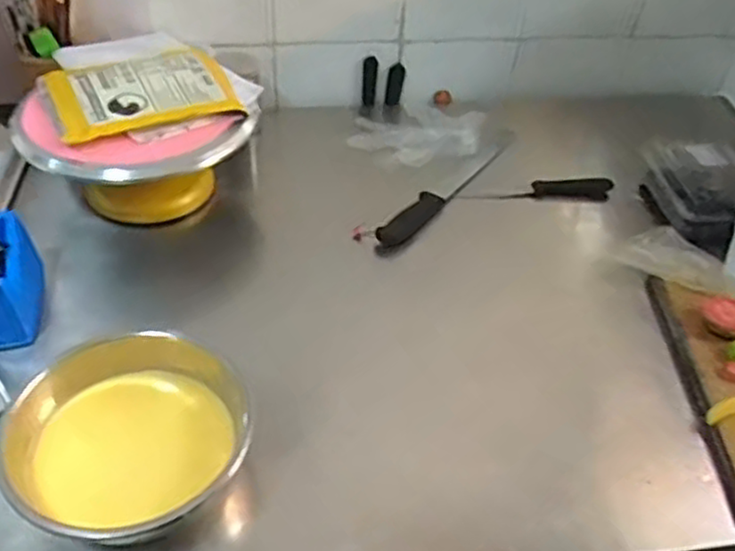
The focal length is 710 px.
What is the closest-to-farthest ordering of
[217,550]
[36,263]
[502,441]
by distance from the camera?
[217,550], [502,441], [36,263]

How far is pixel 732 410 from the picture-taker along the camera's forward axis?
29.39 inches

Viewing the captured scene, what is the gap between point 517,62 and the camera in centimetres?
121.7

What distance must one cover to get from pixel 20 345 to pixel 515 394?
53.6 centimetres

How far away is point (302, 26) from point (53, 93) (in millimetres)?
392

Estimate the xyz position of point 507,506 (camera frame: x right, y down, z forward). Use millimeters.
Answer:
(130, 214, 662)

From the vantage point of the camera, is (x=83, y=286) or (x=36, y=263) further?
(x=83, y=286)

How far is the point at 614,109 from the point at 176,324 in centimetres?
87.9

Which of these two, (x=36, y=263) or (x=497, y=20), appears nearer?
(x=36, y=263)

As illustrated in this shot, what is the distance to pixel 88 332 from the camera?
93.6 cm

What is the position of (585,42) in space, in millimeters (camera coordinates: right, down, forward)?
(380, -407, 1238)

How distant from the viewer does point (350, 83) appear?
116.8cm

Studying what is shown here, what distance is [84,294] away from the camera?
93.3 cm

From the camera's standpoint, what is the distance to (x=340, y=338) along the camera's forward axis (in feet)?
2.68

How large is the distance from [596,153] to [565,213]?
458mm

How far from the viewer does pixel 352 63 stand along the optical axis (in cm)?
114.9

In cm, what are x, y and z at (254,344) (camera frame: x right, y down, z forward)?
(-13.6, 8.2, 85.6)

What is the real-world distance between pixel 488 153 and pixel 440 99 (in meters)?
0.23

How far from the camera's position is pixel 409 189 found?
107.7cm

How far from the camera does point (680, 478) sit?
2.287 feet

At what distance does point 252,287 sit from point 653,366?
501 mm

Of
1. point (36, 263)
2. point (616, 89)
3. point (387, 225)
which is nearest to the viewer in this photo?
point (36, 263)

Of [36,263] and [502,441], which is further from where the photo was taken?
[36,263]
